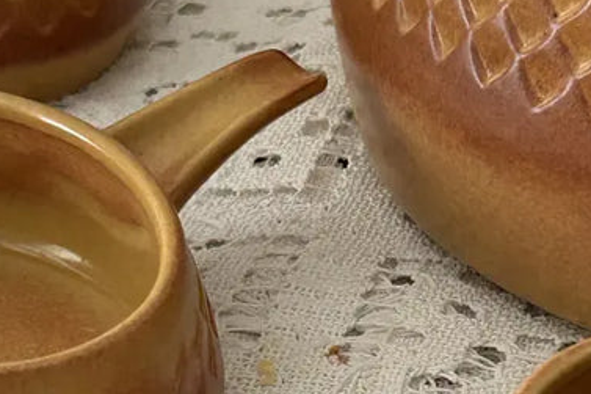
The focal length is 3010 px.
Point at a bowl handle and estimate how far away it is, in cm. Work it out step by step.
Position in the image: (213, 118)
Edges: (140, 159), (315, 71)
Apparent size = √((315 - 140)² + (159 - 71)²) = 196 px
Physical size ≈ 4.1 cm
Depth = focal length × physical size / apparent size = 3010 × 4.1 / 196 = 63.0 cm
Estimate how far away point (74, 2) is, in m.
0.69
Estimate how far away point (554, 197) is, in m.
0.59
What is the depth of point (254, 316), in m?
0.63
